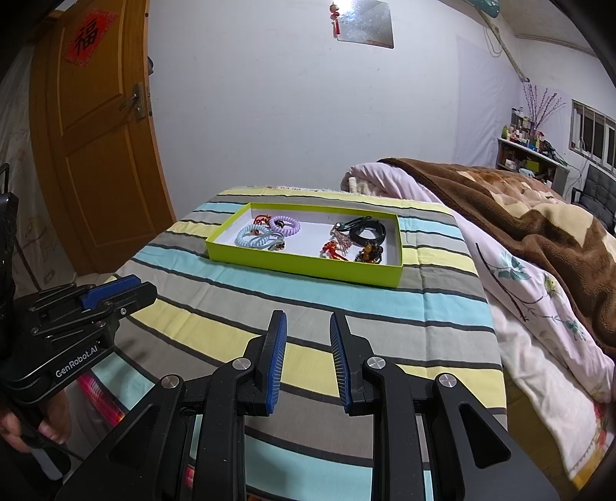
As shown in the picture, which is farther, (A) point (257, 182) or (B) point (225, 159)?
(A) point (257, 182)

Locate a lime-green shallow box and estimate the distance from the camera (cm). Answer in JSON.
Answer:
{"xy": [303, 266], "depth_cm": 30.0}

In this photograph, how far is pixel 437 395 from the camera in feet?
0.195

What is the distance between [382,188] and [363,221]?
377 millimetres

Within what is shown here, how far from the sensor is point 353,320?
24.7 cm

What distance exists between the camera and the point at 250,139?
123.1 cm

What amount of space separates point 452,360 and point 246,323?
22.4 centimetres

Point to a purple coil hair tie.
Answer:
(284,224)

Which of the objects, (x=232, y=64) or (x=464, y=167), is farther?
(x=232, y=64)

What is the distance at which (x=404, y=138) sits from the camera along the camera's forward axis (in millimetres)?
1391

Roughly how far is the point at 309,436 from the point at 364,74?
5.324ft

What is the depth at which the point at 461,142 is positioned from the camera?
147.0 cm

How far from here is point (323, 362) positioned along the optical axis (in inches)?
8.19

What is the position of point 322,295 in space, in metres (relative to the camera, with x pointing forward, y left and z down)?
(0.281, -0.019, 0.043)

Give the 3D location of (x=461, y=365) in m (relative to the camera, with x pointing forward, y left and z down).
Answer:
(0.181, -0.154, 0.106)

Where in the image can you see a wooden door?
(96, 135)

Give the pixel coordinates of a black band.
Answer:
(370, 233)

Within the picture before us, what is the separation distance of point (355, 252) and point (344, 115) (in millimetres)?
1257

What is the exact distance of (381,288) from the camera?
0.284m

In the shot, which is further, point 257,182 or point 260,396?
point 257,182

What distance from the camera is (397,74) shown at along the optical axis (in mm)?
1112
